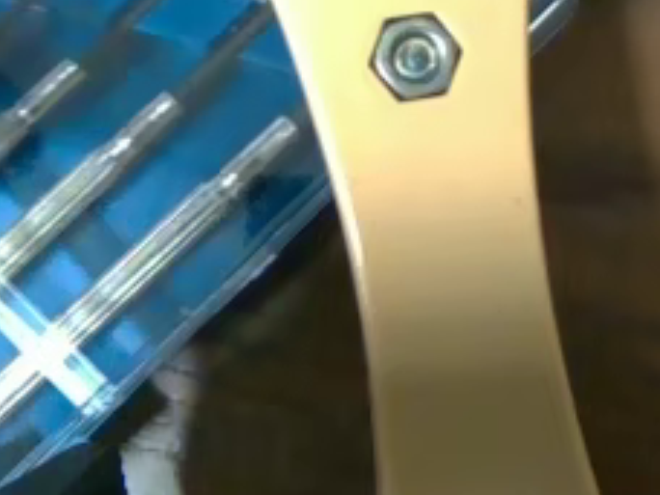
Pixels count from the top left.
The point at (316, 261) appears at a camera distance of 11.6 cm.
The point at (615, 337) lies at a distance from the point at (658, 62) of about 3.5 cm.
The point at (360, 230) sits 8.3 cm from the camera.
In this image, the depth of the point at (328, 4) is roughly 8.0 cm.
